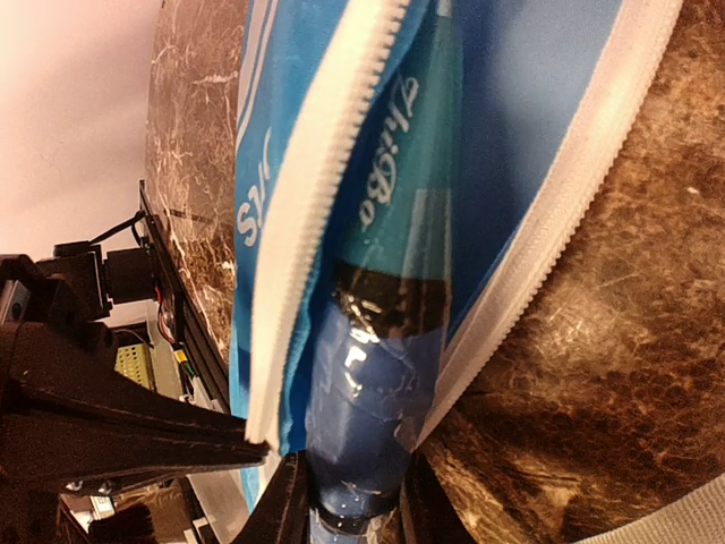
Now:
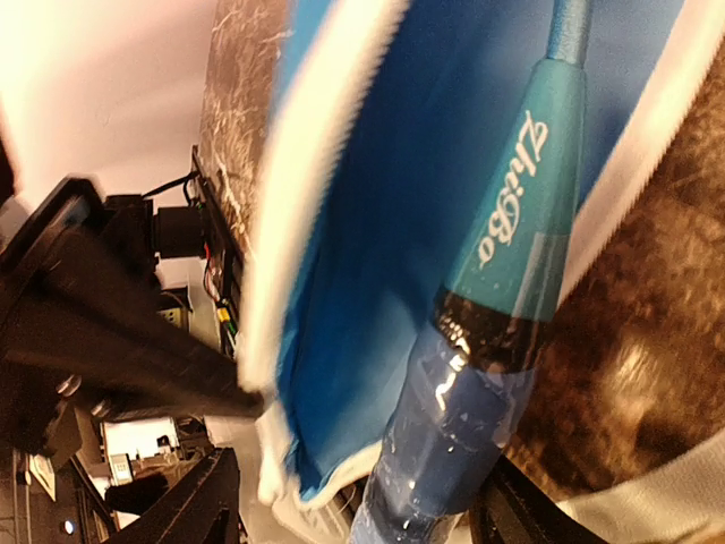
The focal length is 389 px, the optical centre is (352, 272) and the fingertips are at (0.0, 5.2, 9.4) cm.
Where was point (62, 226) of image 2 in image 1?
[11, 319]
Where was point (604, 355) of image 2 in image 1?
[525, 445]
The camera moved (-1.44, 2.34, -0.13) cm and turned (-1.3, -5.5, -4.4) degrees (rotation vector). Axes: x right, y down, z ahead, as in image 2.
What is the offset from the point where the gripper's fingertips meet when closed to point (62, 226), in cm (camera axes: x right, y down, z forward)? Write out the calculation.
Match in image 1: (11, 319)
Lens distortion: too large to triangulate
Depth by eye: about 10.4 cm
Right of the camera: about -9.6 cm
Down from the camera: about -1.5 cm
From the fingertips = (right, down, depth) - fingertips = (-9.6, -1.5, 10.4) - (0.0, 5.2, 9.4) = (-9.6, -6.7, 1.0) cm
Is that point where the fingertips would close? no
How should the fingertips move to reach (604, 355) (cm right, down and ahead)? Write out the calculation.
Match in image 1: (525, 445)
Lens distortion: too large to triangulate
Depth by eye: about 7.9 cm
Right of the camera: about 6.1 cm
Down from the camera: about 2.0 cm
From the fingertips = (right, down, depth) - fingertips = (6.1, 2.0, 7.9) - (0.0, 5.2, 9.4) = (6.1, -3.2, -1.5) cm
Is that point where the fingertips would close? no
